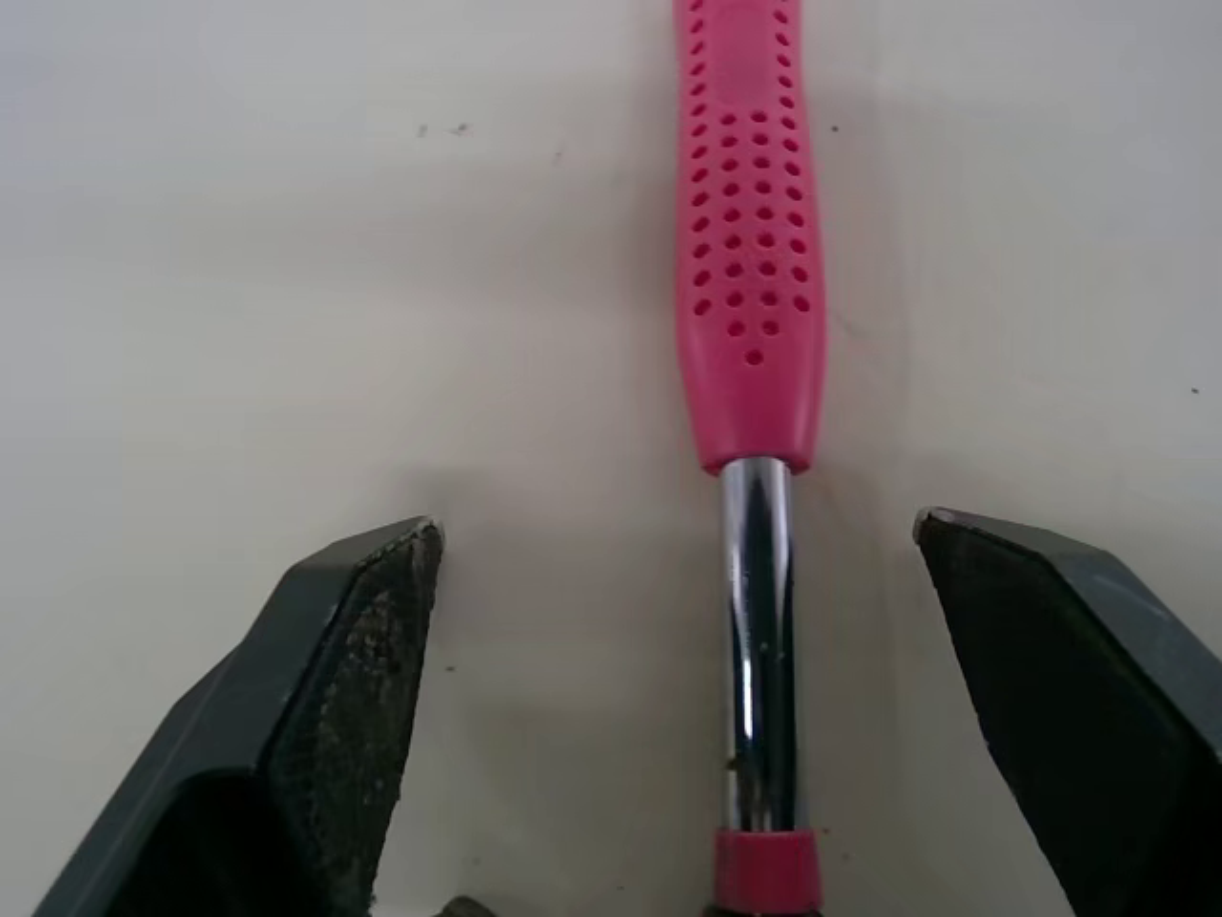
Along its longest axis, how long is the thin metal shaft located at <760, 772>? A rough figure will do.

4 centimeters

